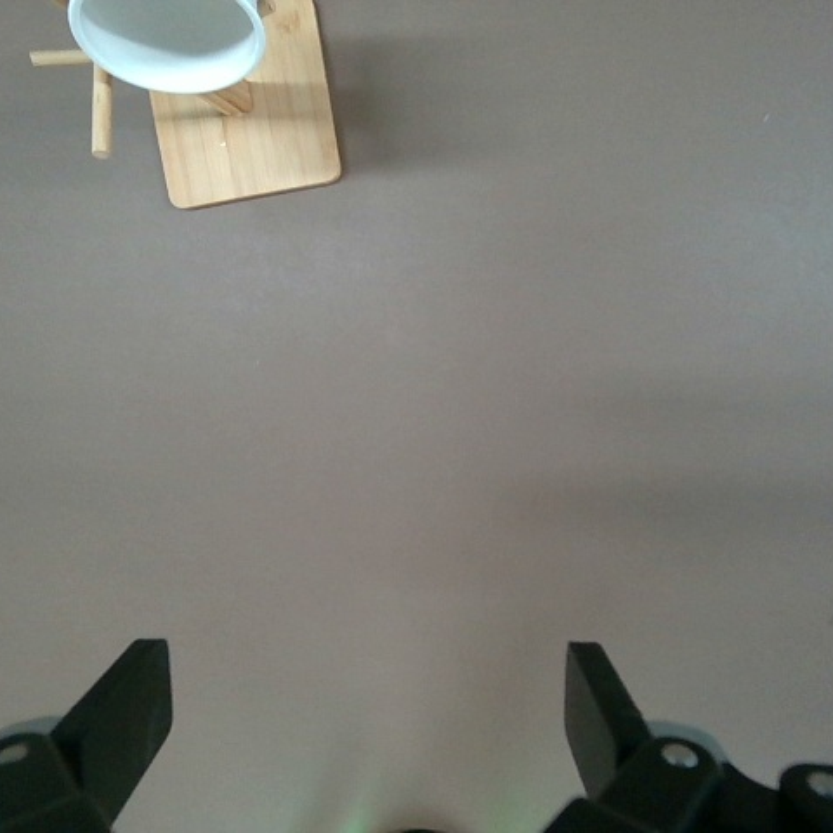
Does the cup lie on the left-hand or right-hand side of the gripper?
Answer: Left
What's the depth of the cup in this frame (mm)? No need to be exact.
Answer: 377 millimetres
